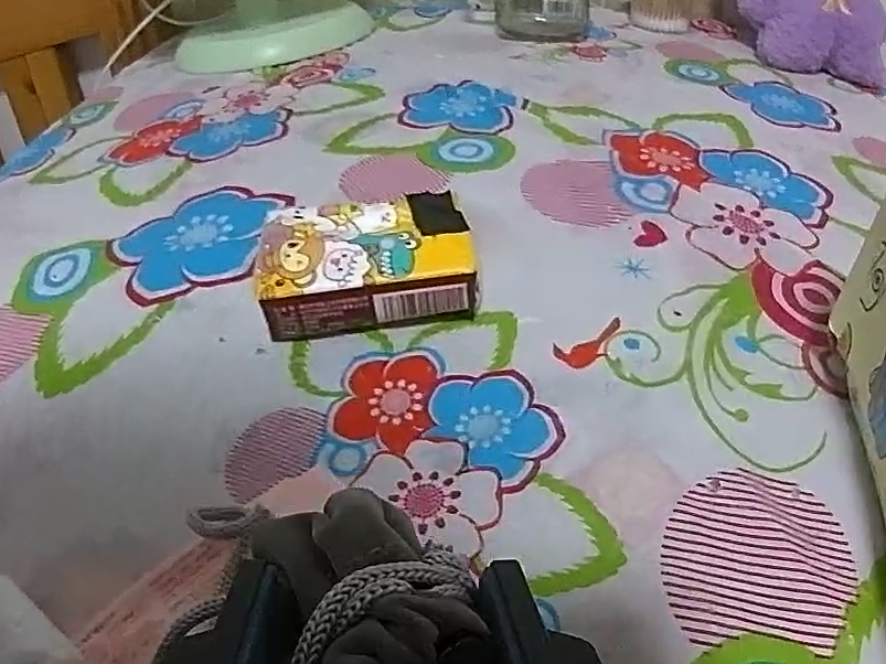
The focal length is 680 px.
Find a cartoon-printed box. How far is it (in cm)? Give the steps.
Location: (338, 268)
Opposite edges: (255, 277), (473, 253)
Apparent size = √((473 - 255)² + (277 - 253)²) = 219 px
Real size ≈ 7.3 cm
Depth = focal length × real size / apparent size = 680 × 7.3 / 219 = 22.7 cm
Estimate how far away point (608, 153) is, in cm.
31.0
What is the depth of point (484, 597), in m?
0.11
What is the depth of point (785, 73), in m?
0.41
